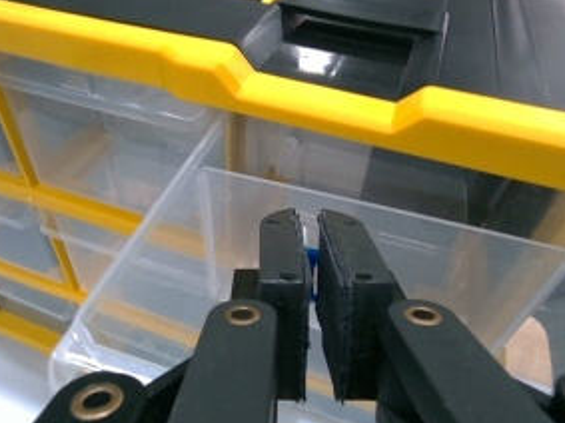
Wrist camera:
In camera coordinates, the surface at 52,190 has a depth of 235 millimetres.
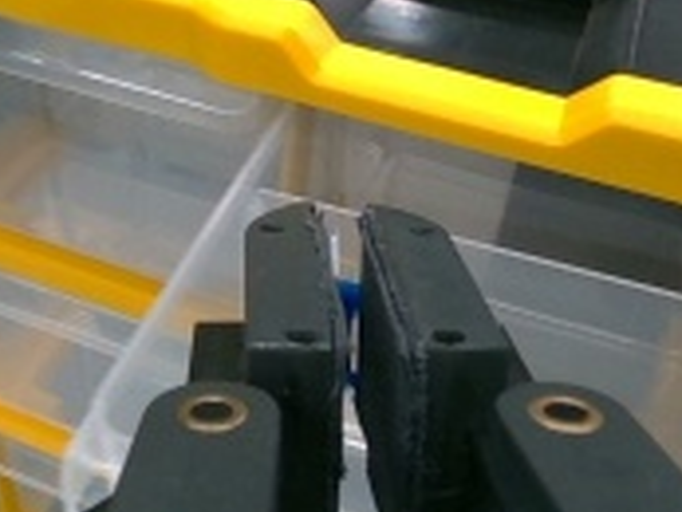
In camera coordinates, the surface at 502,92 has a depth of 182 millimetres.
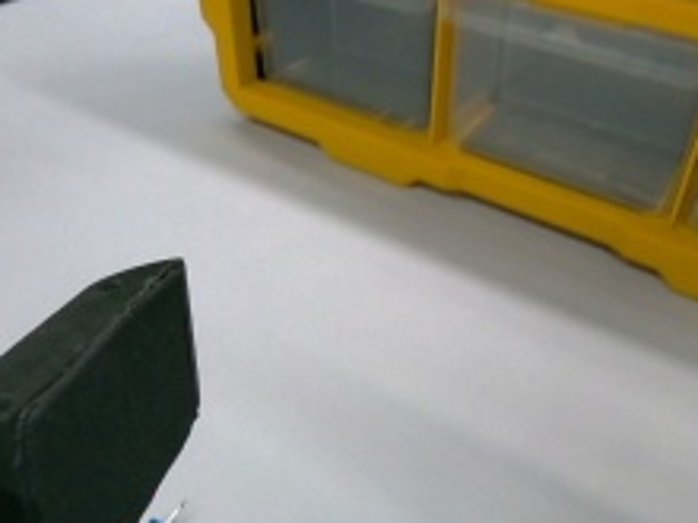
In camera coordinates, the surface at 233,391 has a depth of 256 millimetres.
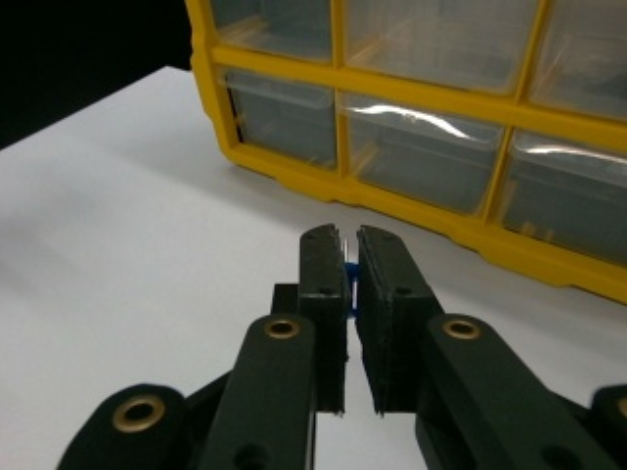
In camera coordinates, the surface at 522,214 has a depth of 289 millimetres.
